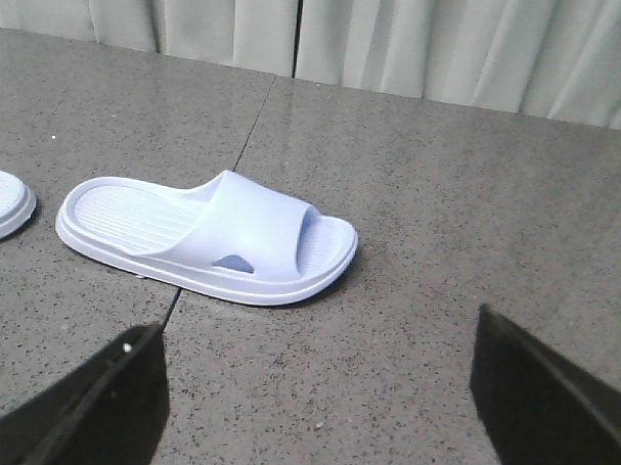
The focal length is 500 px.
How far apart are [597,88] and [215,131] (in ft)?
1.719

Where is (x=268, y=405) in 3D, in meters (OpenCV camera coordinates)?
(-0.027, 0.109, 0.323)

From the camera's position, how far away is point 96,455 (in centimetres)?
8.4

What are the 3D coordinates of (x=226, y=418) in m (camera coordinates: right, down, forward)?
(-0.051, 0.114, 0.313)

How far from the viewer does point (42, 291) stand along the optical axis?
0.371 metres

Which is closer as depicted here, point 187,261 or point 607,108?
point 187,261

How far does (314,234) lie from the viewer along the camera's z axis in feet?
1.375

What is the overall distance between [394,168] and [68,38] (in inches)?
20.54

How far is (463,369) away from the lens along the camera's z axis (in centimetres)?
36.3

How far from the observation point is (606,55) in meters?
0.666

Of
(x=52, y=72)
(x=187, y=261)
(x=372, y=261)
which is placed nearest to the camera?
(x=187, y=261)

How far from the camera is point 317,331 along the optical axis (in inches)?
14.68

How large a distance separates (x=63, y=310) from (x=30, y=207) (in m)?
0.117

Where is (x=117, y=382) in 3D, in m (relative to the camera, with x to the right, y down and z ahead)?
(-0.035, 0.027, 0.092)

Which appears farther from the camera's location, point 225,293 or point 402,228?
point 402,228

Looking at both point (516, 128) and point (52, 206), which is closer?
point (52, 206)

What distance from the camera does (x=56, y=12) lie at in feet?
2.322

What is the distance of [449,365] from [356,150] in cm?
29.6

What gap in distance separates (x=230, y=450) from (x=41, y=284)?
19.3cm

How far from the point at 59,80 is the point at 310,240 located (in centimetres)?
42.9

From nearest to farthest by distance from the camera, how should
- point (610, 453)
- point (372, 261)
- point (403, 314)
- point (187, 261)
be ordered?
point (610, 453) < point (187, 261) < point (403, 314) < point (372, 261)

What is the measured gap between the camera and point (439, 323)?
1.291ft

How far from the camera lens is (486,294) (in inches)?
16.74
